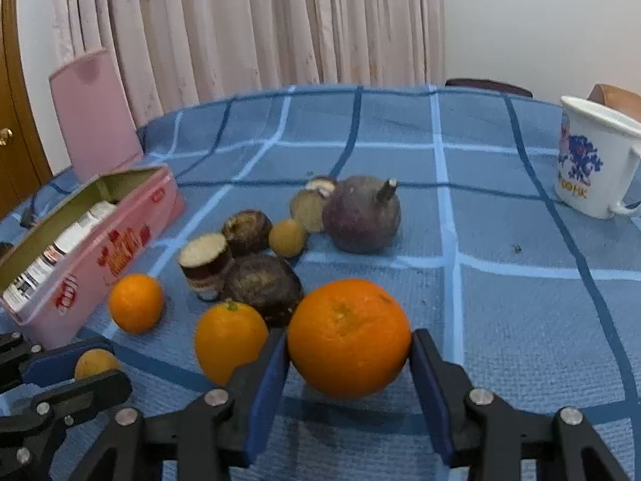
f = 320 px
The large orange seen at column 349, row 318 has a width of 4.4 cm.
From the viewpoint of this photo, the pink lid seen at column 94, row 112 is 33.6 cm away.
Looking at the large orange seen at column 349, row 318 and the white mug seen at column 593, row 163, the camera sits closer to the large orange.
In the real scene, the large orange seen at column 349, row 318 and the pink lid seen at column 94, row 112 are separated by 52.4 cm, point to point.
